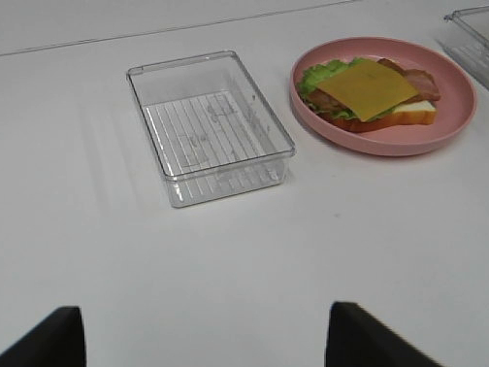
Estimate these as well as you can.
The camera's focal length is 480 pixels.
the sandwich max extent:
16 centimeters
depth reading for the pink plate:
53 centimeters
